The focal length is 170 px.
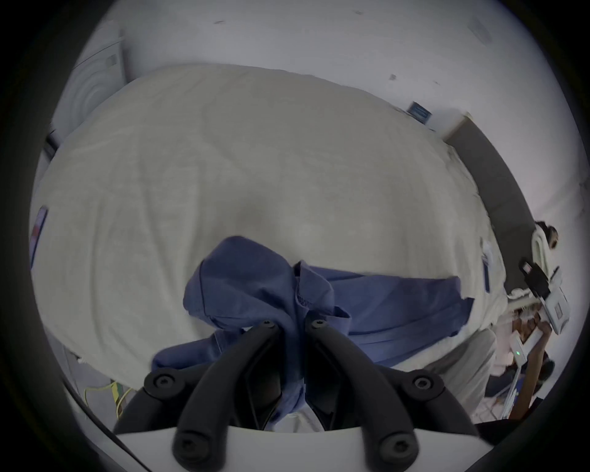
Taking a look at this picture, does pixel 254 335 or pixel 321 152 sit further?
pixel 321 152

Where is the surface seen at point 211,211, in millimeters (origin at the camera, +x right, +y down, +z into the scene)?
(-131, -40, 252)

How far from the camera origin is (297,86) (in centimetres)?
52.3

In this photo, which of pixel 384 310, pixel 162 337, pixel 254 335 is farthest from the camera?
pixel 384 310

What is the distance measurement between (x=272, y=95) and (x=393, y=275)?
608 mm

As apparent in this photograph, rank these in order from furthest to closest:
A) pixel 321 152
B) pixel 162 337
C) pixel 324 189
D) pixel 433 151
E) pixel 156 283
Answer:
pixel 433 151, pixel 321 152, pixel 324 189, pixel 156 283, pixel 162 337

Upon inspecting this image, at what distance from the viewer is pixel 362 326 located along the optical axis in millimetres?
238

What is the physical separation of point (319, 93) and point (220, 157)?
0.527 meters

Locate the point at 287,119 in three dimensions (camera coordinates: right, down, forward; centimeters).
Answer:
(-2.1, -30.7, 38.8)

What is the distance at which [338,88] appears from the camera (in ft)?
2.030

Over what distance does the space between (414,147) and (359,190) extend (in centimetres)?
47.4

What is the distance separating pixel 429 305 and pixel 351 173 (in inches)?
13.34

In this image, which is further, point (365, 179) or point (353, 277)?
point (365, 179)

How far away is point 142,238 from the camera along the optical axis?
0.204 metres

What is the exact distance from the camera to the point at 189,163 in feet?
0.892

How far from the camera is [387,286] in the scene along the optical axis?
271mm

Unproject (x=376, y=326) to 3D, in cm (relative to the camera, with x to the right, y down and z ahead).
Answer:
(13.3, 14.9, 24.3)

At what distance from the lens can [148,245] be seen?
0.204 m

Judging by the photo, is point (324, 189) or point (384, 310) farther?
point (324, 189)

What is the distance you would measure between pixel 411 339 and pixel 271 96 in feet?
2.394

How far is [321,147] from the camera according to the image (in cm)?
36.9

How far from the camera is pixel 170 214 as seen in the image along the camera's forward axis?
0.231m

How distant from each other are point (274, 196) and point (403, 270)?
0.291 m
